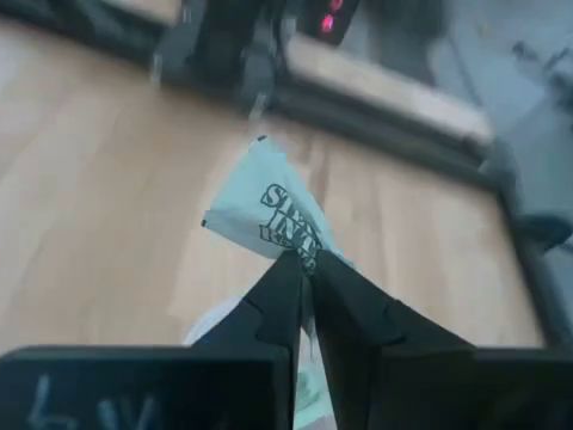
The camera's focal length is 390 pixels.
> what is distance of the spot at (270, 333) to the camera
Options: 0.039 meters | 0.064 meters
0.064 meters
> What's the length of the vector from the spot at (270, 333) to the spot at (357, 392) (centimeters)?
2.0 centimeters
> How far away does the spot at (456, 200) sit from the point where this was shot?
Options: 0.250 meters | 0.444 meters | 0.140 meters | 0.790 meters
0.444 meters
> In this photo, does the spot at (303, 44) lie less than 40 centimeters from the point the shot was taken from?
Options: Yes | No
No
